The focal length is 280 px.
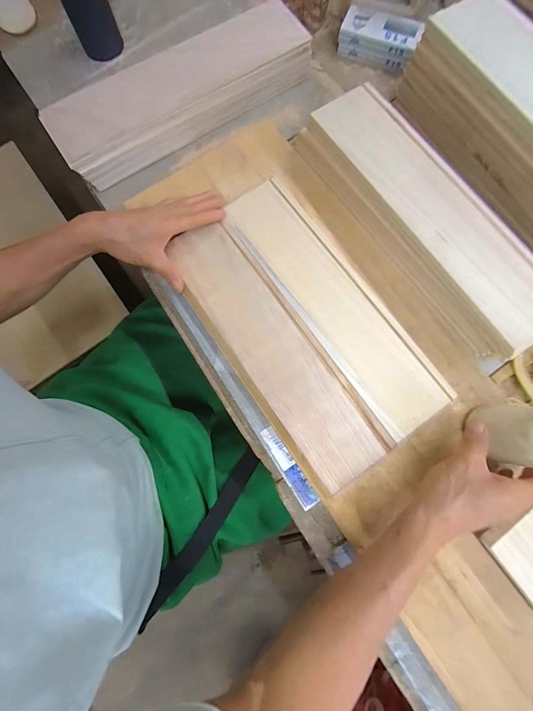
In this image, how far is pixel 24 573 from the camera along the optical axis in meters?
0.168

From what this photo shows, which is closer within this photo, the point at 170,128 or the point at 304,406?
the point at 304,406

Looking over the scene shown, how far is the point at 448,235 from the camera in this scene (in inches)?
12.86

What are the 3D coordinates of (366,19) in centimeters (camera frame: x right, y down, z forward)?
(15.4, -51.7, 42.5)

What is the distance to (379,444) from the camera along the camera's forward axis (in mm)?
332

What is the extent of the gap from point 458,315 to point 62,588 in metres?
0.436

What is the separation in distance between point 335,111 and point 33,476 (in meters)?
0.494

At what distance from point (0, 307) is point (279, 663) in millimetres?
466

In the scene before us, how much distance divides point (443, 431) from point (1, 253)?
1.806 ft

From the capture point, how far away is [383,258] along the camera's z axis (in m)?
0.379

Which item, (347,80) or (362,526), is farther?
(347,80)

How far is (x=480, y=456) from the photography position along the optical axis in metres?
0.278

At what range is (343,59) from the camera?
0.453 meters

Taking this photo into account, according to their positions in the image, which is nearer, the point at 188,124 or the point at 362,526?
the point at 362,526

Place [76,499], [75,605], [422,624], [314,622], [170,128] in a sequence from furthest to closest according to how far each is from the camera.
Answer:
[170,128]
[422,624]
[314,622]
[76,499]
[75,605]

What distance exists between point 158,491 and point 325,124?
51.0 centimetres

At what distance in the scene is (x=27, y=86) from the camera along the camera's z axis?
44.2 centimetres

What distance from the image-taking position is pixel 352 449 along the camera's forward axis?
0.331 m

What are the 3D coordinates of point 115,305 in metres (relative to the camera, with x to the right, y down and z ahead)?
(-0.357, -0.119, 0.664)

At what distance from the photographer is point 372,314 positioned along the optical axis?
14.15 inches

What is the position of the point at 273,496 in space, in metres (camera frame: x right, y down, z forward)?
(0.010, 0.196, 0.404)

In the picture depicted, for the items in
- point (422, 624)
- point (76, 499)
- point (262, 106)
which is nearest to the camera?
point (76, 499)

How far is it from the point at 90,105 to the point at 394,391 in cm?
52.4
